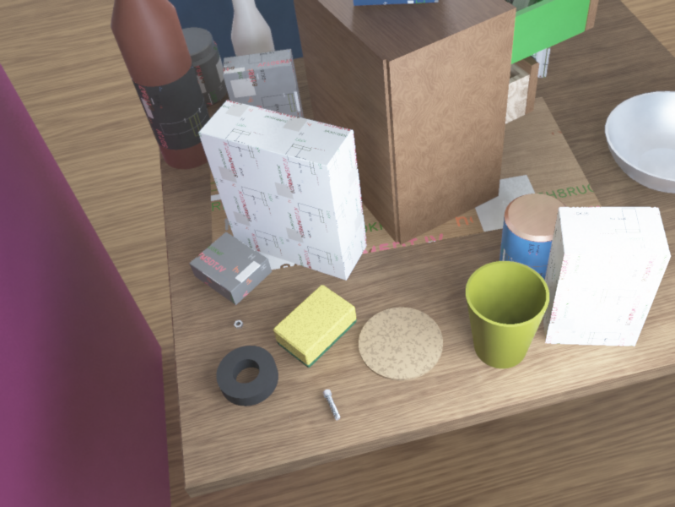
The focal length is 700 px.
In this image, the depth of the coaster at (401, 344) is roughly eighty-two centimetres.
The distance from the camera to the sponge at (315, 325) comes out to eighty-two centimetres.
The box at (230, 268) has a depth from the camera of ninety centimetres.
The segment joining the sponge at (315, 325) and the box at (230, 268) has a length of fifteen centimetres.
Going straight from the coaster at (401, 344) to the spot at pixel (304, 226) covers eighteen centimetres.
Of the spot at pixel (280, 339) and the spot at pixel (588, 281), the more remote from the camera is the spot at pixel (280, 339).
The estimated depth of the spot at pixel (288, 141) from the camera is seventy-eight centimetres.
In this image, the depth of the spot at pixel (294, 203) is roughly eighty-two centimetres.
